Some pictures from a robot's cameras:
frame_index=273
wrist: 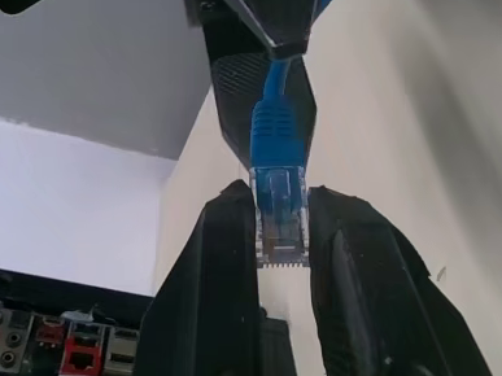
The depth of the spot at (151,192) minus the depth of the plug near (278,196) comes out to 30.6 inches.
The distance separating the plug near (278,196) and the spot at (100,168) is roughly 31.9 inches.
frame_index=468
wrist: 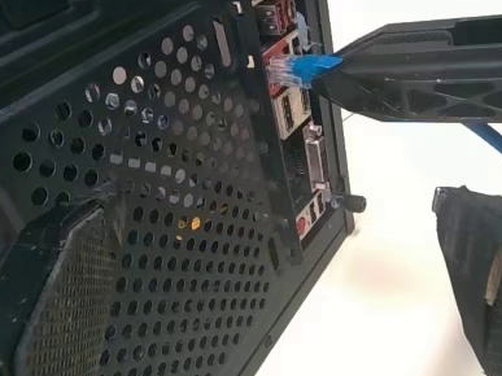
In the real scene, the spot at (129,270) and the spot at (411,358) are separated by 5.5 inches, point to point.
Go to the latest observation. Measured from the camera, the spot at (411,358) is 9.1 inches away.
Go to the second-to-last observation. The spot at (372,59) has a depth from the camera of 11.4 inches.
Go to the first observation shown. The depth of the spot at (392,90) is 10.4 inches.
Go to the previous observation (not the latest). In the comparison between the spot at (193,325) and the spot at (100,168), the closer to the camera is the spot at (193,325).
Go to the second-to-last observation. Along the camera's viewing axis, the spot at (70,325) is 10.6 inches out.
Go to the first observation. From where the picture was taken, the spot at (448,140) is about 8.5 inches away.
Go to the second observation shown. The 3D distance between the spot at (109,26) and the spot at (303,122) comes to 4.7 inches.
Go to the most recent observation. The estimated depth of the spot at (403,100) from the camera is 6.5 inches.
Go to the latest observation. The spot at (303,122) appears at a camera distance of 9.3 inches.
